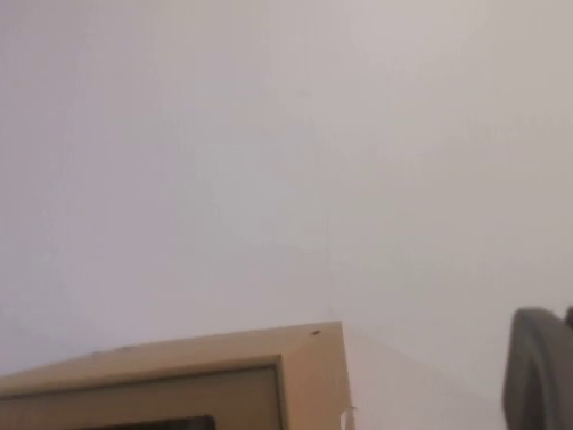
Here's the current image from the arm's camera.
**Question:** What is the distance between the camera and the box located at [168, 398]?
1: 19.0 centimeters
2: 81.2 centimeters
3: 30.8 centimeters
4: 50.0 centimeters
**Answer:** 4

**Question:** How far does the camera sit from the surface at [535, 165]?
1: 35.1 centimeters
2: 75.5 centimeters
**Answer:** 2

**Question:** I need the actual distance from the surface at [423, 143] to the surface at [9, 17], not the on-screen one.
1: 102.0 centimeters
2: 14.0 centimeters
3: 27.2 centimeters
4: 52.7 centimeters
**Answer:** 4

